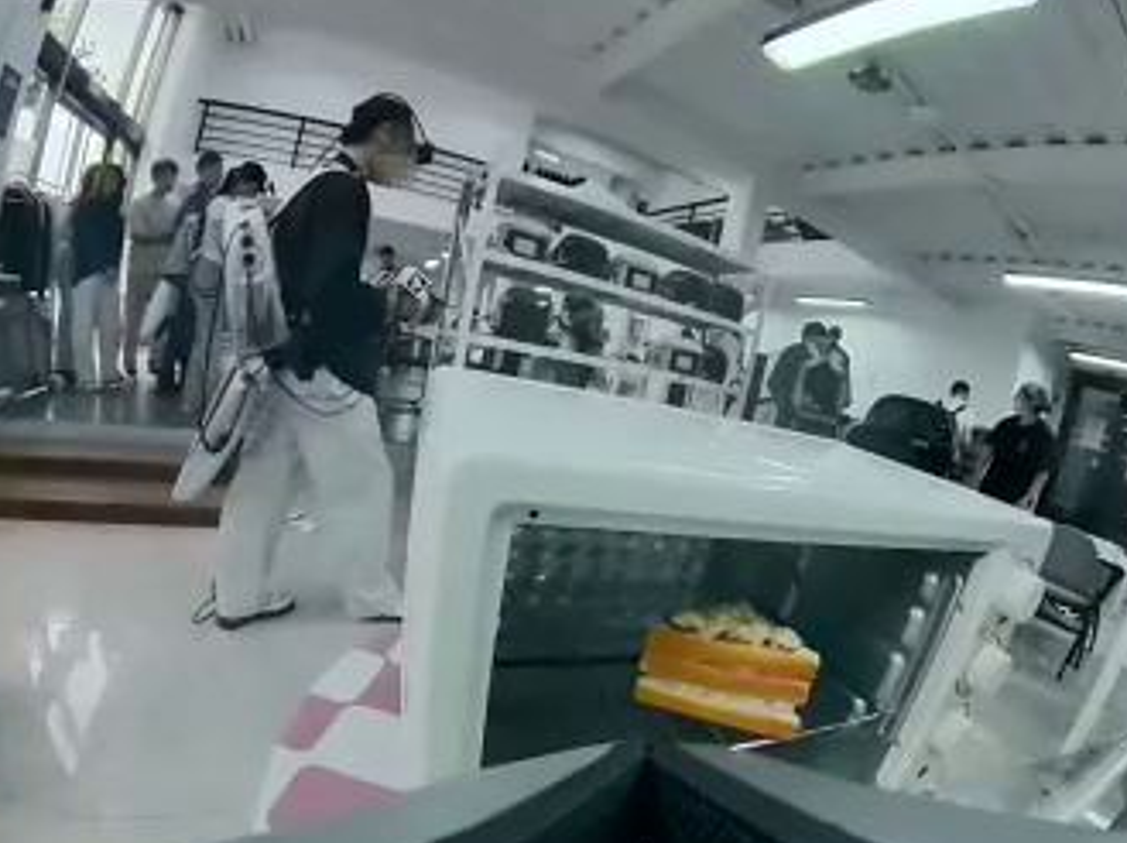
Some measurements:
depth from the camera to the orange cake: 31.5 centimeters
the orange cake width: 7.7 centimeters
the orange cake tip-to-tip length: 11.0 centimeters
